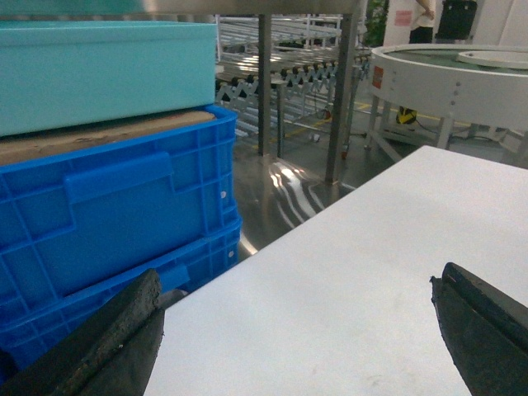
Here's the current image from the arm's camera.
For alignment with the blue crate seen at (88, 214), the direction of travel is left.
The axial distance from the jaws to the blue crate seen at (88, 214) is 0.219m.
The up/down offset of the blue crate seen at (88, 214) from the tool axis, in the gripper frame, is 0.113m down.
